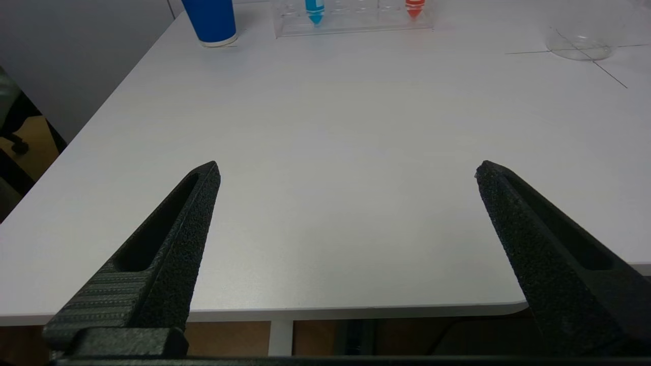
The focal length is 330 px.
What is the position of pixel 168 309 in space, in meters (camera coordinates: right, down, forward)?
(-0.038, 0.032, 0.080)

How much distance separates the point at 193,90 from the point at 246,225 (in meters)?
0.239

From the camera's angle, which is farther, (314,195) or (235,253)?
(314,195)

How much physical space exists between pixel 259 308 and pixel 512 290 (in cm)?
16.1

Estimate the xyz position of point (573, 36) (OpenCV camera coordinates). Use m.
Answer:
(0.324, -0.186, 0.419)

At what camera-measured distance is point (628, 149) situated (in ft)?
0.941

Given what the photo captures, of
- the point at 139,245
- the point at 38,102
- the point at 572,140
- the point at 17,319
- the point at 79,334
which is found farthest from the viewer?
the point at 38,102

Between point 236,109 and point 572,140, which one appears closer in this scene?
point 572,140

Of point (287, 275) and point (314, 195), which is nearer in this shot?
point (287, 275)

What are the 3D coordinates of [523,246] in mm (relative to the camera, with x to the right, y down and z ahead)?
(56, 18, 91)

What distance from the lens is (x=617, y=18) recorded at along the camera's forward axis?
1.351ft

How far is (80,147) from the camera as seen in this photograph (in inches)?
13.58

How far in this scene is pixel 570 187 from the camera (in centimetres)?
26.2

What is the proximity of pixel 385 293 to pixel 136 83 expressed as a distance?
1.375 feet

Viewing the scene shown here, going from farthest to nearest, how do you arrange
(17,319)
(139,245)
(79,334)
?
(17,319) → (139,245) → (79,334)

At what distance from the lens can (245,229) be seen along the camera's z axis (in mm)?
255

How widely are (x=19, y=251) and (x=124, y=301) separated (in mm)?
274

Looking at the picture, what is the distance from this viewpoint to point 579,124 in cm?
31.5

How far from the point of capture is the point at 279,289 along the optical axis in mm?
217

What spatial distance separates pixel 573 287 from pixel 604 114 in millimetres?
350

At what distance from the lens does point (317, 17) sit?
506mm

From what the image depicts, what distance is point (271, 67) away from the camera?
1.442ft

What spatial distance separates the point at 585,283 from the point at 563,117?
0.328 m
